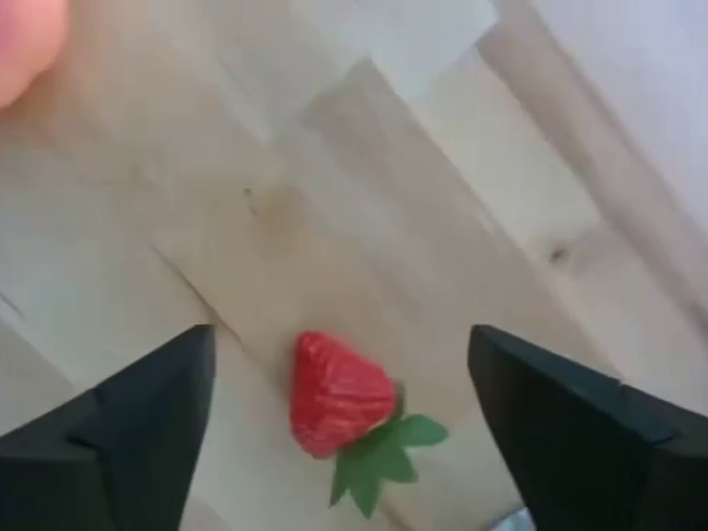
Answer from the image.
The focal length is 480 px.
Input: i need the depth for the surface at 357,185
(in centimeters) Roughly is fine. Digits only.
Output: 15
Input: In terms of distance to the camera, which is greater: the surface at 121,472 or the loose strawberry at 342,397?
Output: loose strawberry at 342,397
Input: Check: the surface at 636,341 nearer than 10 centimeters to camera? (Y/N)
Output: N
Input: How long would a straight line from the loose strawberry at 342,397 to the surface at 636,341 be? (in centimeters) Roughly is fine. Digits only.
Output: 12
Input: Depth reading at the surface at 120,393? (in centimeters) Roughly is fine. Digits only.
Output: 7
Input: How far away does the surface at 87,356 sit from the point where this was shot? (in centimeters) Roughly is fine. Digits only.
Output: 14
